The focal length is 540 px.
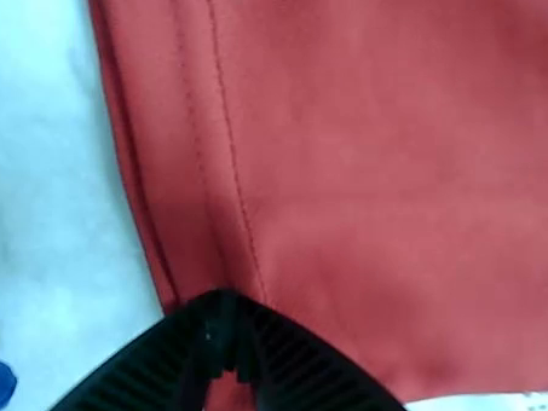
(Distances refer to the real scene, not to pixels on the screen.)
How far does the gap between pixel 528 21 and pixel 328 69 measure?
4.9 centimetres

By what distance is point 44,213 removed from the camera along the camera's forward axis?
0.115m

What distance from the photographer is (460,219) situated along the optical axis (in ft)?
0.459

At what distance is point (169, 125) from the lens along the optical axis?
0.115 metres

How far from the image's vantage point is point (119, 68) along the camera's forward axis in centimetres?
11.0

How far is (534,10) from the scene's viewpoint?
0.427 ft

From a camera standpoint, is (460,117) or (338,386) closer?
(338,386)

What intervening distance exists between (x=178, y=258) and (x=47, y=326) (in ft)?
0.111

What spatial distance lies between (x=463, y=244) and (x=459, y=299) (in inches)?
0.59

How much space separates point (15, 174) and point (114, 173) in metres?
0.020

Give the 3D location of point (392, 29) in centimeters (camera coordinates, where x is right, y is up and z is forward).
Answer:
(2.6, 3.9, 12.4)

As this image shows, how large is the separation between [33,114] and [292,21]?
56mm

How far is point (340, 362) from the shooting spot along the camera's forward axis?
3.99 inches

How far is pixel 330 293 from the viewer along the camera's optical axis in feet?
0.450

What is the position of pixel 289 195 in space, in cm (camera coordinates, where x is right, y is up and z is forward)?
(0.4, 0.2, 12.7)

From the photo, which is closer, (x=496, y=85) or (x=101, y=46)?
(x=101, y=46)

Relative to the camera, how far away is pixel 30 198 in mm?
114

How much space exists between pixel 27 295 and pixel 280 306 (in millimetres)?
58

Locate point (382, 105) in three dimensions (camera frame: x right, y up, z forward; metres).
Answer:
(0.025, 0.023, 0.128)

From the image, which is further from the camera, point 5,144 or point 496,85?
point 496,85

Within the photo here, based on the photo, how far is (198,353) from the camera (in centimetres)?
10.8
